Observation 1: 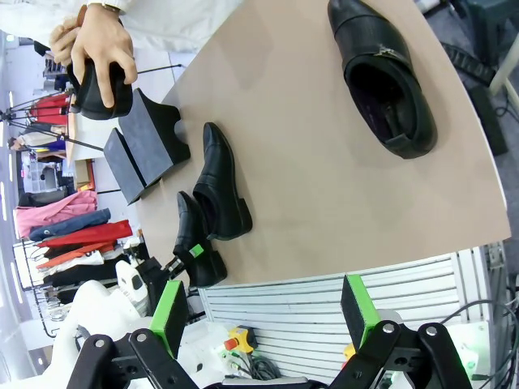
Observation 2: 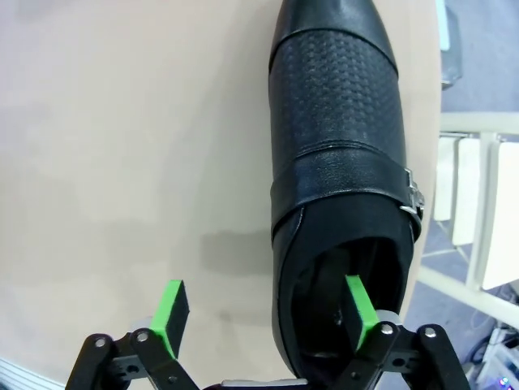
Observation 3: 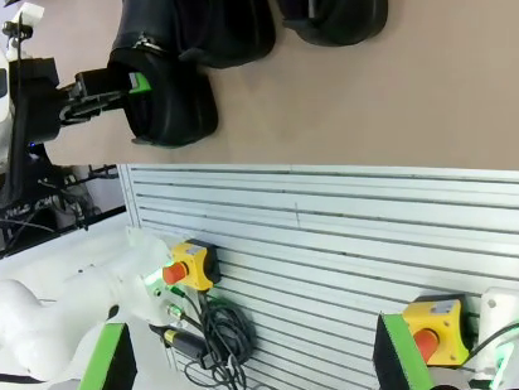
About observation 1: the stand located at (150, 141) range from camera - 30.8in
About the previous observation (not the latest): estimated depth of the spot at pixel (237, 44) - 7.1in
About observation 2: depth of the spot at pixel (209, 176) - 7.9in
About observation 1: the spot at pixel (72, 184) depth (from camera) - 243.1in
